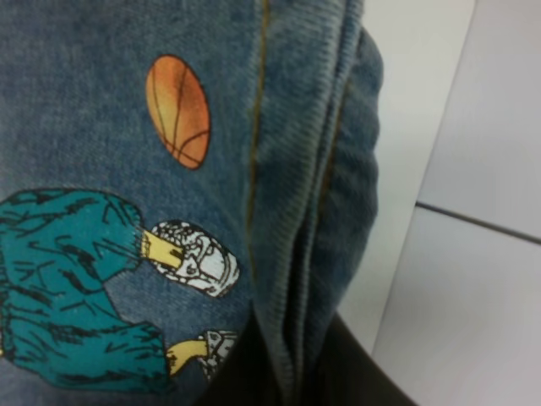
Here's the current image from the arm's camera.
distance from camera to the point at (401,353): 15.8 inches
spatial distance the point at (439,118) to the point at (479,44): 2.2 inches
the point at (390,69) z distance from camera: 13.4 inches
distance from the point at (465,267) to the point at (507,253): 1.3 inches
